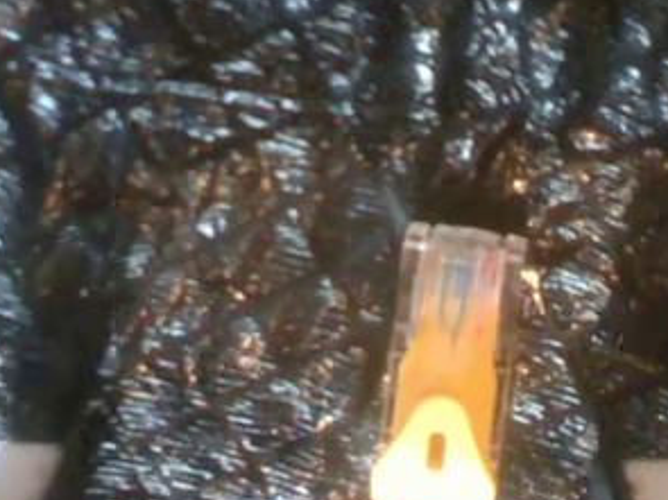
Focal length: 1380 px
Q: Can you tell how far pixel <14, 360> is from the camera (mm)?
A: roughly 141 mm
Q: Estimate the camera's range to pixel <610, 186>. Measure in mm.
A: roughly 134 mm
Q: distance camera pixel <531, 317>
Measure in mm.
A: roughly 142 mm
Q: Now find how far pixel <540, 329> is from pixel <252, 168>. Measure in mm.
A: roughly 35 mm
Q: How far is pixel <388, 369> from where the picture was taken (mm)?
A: roughly 138 mm
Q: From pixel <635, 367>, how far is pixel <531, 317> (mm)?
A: roughly 13 mm
